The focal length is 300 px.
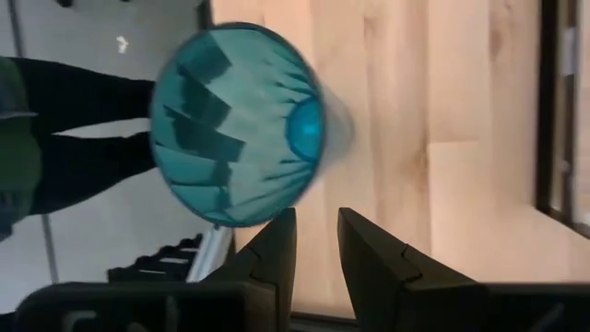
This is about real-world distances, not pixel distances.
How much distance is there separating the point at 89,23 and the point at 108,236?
1019 millimetres

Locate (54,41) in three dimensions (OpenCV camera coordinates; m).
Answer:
(-1.172, -0.623, 1.459)

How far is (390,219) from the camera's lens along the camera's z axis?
0.258 metres

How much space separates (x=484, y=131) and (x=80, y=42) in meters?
1.739

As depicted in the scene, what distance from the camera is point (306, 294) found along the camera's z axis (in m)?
0.294

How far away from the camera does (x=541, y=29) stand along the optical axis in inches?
8.15

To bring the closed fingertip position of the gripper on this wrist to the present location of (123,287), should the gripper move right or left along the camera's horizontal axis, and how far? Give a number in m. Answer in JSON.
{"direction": "left", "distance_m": 0.031}

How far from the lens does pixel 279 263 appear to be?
6.7 centimetres

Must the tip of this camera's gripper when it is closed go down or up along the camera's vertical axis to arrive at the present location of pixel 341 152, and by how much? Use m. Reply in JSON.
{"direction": "up", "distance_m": 0.032}

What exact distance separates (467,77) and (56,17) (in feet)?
6.174

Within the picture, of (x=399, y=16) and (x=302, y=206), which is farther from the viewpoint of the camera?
(x=302, y=206)

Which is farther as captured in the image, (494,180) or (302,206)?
(302,206)

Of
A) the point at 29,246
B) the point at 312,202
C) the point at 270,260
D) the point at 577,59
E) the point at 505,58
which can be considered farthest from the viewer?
the point at 29,246

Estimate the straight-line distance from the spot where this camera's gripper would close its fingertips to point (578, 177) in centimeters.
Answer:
16.8

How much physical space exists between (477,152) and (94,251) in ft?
5.906

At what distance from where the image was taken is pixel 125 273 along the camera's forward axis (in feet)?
1.362

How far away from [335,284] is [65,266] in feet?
6.240

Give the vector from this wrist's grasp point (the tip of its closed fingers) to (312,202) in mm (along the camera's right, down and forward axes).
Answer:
(9, 14, 172)

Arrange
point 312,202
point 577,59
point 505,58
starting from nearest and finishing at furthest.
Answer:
point 577,59 → point 505,58 → point 312,202

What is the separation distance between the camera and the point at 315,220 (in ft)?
0.926

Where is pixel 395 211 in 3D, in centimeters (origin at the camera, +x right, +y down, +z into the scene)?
(8.9, 3.8, 25.6)

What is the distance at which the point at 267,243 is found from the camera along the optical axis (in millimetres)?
75

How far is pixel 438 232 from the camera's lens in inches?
9.55

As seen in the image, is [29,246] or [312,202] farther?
[29,246]

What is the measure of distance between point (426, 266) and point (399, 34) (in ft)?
0.737

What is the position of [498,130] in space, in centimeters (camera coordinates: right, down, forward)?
(15.5, -2.8, 22.3)

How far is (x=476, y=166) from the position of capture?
230mm
